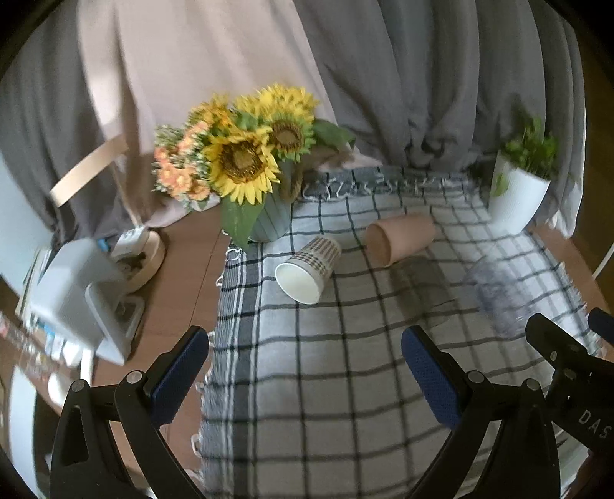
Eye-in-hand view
Q1. Could you estimate how far the patterned paper cup is from the camera (centimetres)?
A1. 30.5 cm

Q2. Give the 3D distance separating the pink cup at (401, 239) and point (308, 268). Report lengths in centimetres.
A2. 14.5 cm

Q3. is point (433, 208) closer than 20 cm to the camera
True or false?
A3. false

Q4. Where in the image can you see a checked cloth?
A4. (326, 384)

